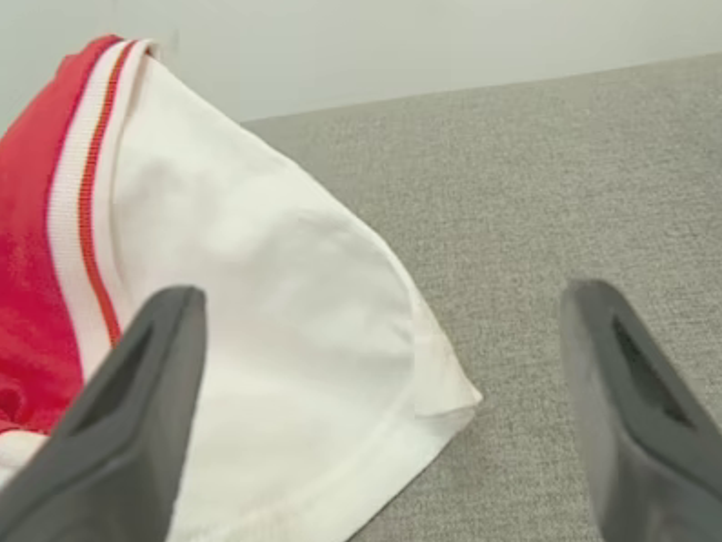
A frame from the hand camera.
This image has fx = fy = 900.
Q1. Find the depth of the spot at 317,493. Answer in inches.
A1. Close to 8.7 inches.

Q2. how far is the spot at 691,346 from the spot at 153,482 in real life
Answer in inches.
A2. Approximately 7.9 inches.

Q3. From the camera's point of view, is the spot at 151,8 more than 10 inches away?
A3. Yes

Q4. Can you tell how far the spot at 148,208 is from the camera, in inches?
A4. The camera is 9.0 inches from the spot at 148,208.

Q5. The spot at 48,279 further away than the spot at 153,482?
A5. Yes

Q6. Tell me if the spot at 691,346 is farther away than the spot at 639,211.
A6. No

